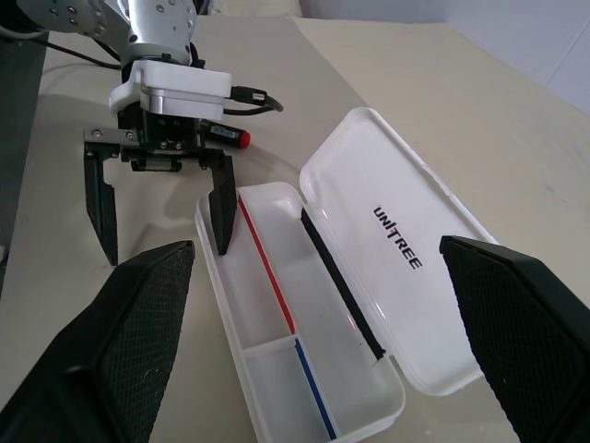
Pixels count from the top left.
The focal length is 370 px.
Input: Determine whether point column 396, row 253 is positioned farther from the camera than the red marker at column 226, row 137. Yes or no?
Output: no
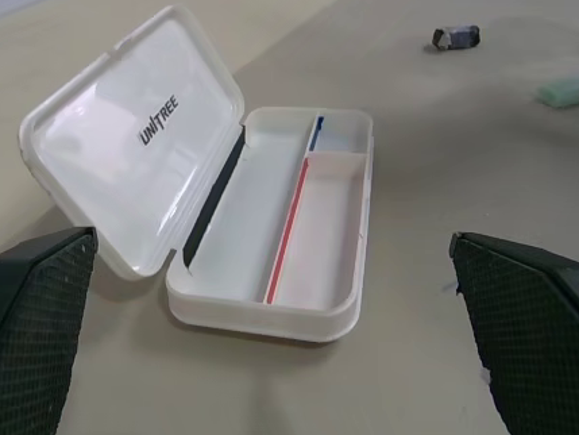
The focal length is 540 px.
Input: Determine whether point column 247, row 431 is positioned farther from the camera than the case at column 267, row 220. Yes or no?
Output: no
